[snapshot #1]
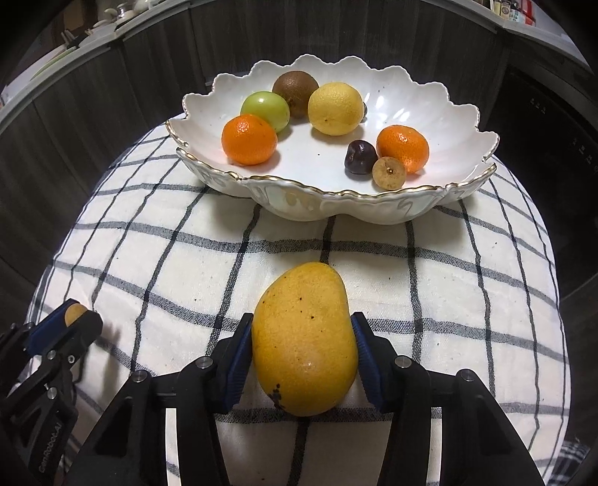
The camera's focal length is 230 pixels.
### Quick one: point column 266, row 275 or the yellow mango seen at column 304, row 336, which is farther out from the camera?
point column 266, row 275

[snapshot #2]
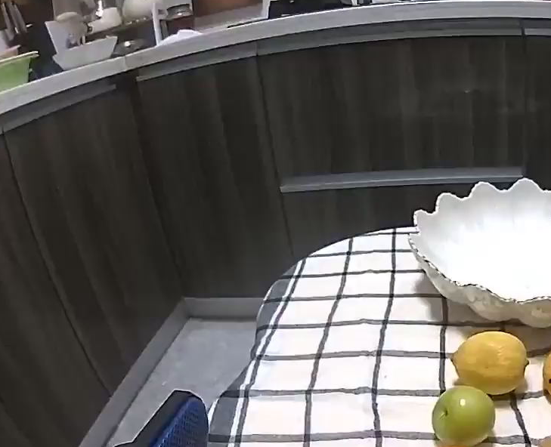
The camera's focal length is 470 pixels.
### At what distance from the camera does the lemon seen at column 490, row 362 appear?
326 mm

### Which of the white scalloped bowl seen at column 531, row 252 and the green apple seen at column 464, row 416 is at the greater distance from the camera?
the white scalloped bowl

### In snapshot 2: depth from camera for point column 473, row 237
559 mm

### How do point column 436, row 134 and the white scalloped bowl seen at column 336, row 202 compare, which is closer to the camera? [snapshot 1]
the white scalloped bowl seen at column 336, row 202

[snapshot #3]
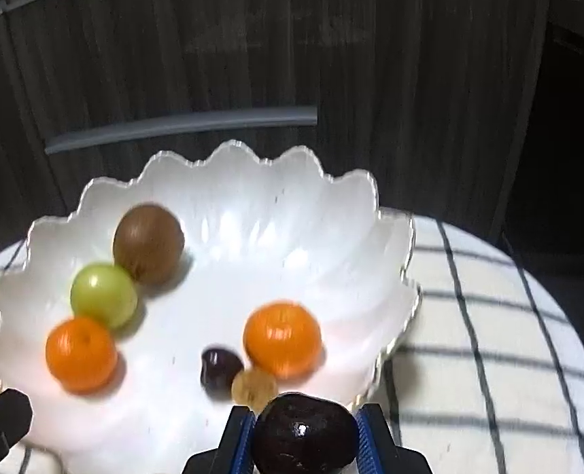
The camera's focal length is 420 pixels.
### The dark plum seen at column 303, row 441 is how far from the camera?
100 mm

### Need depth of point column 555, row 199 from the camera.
612 mm

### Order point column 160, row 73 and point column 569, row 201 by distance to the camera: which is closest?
point column 569, row 201

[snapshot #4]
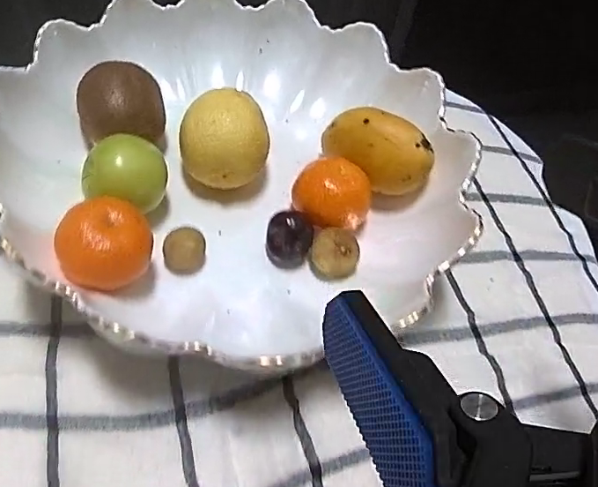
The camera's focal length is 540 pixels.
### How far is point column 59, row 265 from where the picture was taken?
240 mm

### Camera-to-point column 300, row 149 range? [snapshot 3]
332 mm

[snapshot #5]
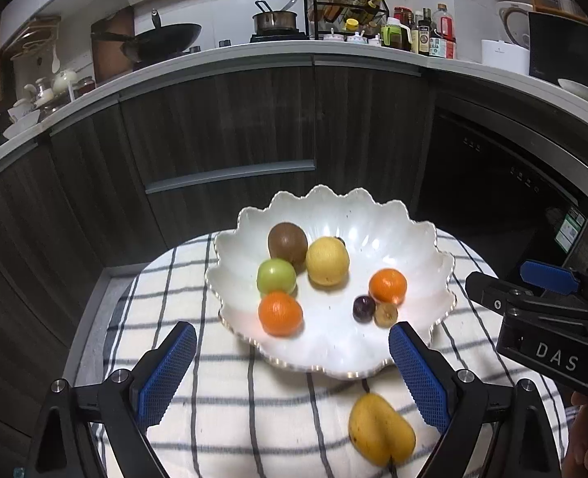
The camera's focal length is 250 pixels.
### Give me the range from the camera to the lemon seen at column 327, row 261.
284 mm

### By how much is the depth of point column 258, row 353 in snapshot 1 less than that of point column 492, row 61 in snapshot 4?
654 mm

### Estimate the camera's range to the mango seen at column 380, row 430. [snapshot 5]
154 mm

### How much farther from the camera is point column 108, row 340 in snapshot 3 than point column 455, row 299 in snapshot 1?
113 mm

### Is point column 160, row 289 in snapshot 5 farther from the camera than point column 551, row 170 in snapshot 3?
nope

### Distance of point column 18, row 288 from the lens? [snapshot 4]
264 mm

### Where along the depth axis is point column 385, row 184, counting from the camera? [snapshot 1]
153 mm

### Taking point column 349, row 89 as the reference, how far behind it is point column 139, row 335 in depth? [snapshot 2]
188 mm

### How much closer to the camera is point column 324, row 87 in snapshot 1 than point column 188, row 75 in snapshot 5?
387 mm

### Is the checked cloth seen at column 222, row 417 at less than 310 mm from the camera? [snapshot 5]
yep

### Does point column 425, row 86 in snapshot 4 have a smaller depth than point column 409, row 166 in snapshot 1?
nope

